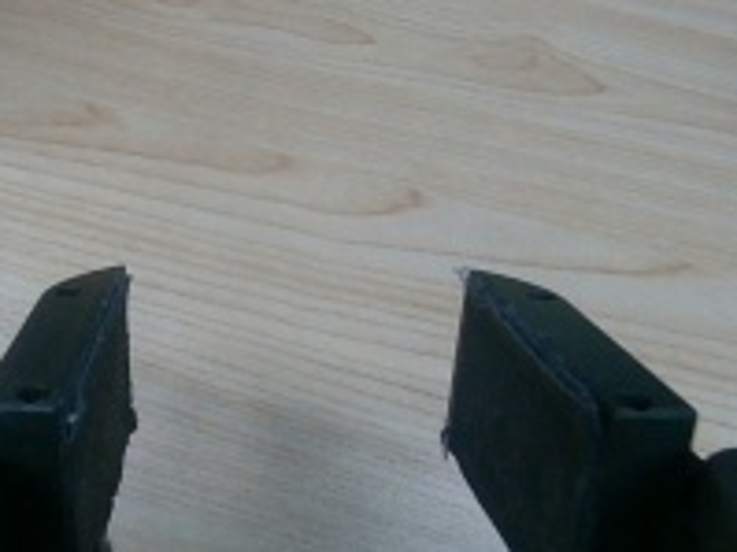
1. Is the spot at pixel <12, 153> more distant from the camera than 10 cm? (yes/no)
yes
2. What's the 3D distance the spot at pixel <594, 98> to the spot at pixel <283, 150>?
~9.4 cm
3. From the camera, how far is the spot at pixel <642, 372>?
~8.5 cm
